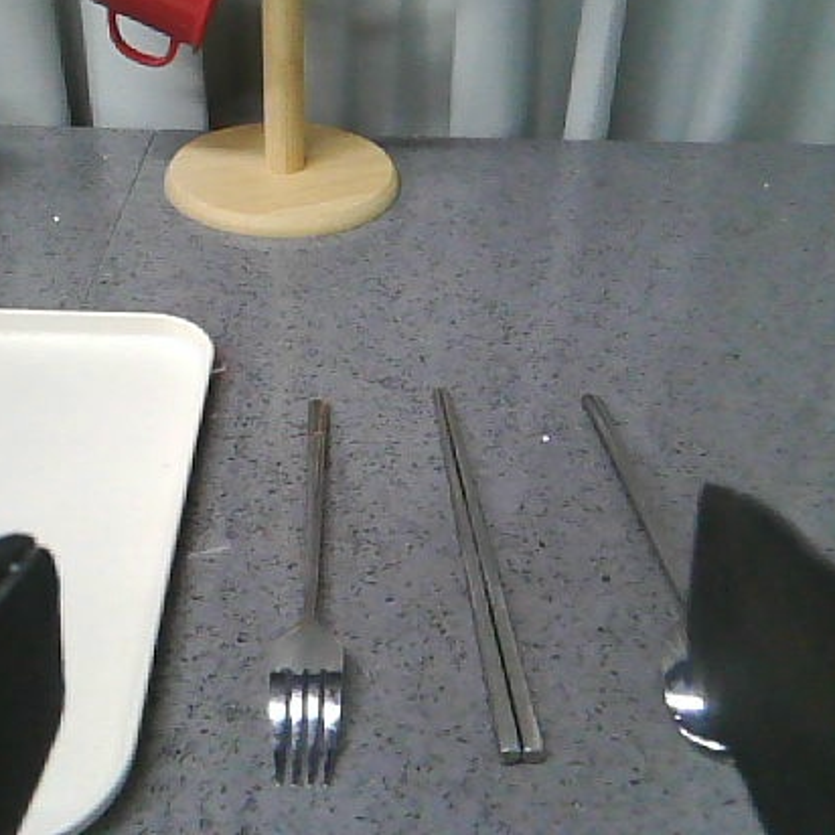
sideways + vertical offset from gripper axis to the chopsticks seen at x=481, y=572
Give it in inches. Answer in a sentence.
The alignment correction needed for the chopsticks seen at x=481, y=572 in gripper coordinates is 1.6 inches right and 5.8 inches down.
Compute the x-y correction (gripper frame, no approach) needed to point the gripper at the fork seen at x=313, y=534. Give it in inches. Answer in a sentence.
The alignment correction needed for the fork seen at x=313, y=534 in gripper coordinates is 0.9 inches left and 5.5 inches down.
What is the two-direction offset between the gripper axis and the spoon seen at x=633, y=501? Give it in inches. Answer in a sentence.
Aligning the claw with the spoon seen at x=633, y=501 in gripper coordinates takes 4.2 inches right and 5.5 inches down.
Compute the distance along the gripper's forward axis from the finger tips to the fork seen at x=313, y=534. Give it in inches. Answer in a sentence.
The axial distance from the jaws to the fork seen at x=313, y=534 is 9.3 inches.
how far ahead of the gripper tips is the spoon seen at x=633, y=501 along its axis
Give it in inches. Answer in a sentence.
Measured along the approach axis, the fingertips are short of the spoon seen at x=633, y=501 by 10.3 inches.
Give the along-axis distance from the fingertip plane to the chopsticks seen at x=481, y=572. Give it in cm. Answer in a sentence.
Counting only the direction the gripper points, the chopsticks seen at x=481, y=572 is ahead of the jaw tips by 22.0 centimeters.
